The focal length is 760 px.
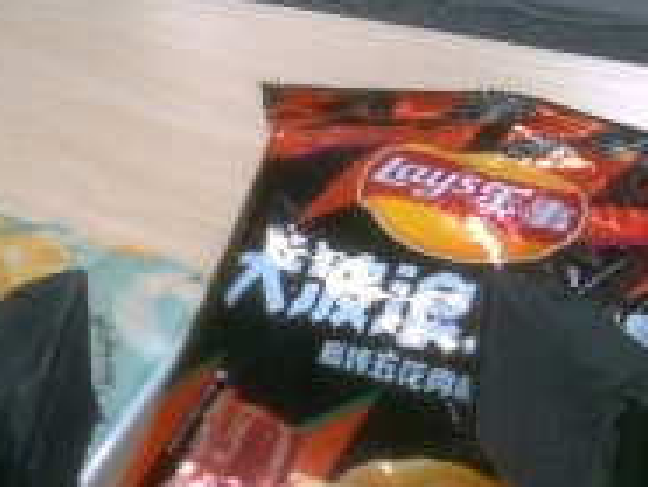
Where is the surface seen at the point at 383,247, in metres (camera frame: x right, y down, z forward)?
(0.015, 0.001, 0.207)

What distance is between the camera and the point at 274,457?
0.187 m

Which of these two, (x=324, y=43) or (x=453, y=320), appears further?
(x=324, y=43)

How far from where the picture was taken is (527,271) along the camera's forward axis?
0.200m

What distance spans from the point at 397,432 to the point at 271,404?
0.107 feet

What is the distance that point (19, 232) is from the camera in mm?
326

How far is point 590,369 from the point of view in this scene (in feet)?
0.267

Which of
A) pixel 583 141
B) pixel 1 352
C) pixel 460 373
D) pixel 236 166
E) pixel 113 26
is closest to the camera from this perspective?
pixel 1 352

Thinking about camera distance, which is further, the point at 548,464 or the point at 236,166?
the point at 236,166

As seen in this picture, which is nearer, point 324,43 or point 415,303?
point 415,303

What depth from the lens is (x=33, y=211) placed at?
1.202ft

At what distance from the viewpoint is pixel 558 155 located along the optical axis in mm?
238

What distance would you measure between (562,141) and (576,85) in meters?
0.158

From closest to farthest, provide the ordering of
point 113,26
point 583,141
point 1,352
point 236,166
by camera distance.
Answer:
point 1,352, point 583,141, point 236,166, point 113,26

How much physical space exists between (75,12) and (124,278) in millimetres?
261

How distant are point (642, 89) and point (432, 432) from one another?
0.864 feet

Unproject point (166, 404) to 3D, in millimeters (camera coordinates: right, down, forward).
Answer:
(-44, 45, 209)

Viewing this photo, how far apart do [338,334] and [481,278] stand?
1.51 inches

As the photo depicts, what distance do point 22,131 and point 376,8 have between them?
1.236 m

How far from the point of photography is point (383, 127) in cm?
25.2

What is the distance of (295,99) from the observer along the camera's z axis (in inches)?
10.87

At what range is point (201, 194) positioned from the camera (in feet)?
1.194

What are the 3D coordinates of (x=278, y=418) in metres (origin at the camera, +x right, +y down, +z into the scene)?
(-0.012, 0.044, 0.191)
